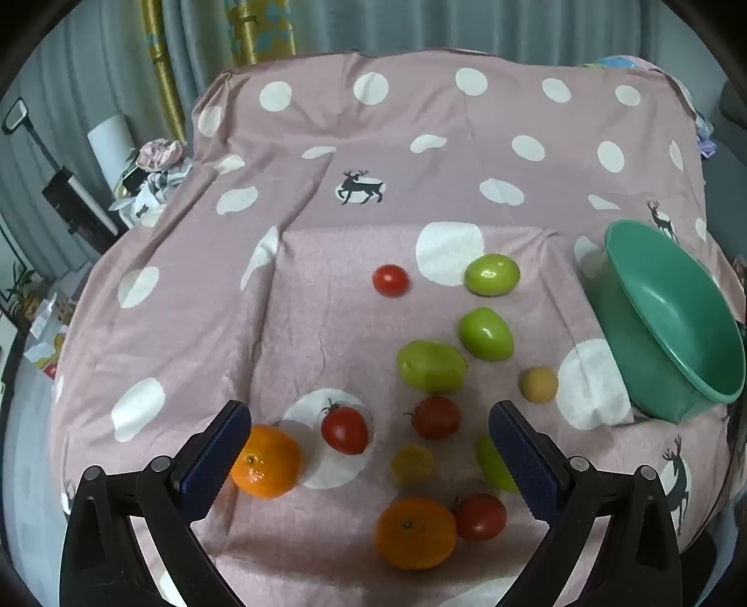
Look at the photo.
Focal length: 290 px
Q1. Can you estimate how wide the tomato @ (x=390, y=279) actually is? (in m) Digits only.
A1. 0.030

Q2. Does the green fruit @ (x=434, y=367) surpass 0.03 m in width? Yes or no?
A2. Yes

Q3. Find the depth of the yellowish fruit @ (x=413, y=464). (in m) Digits only.
A3. 0.148

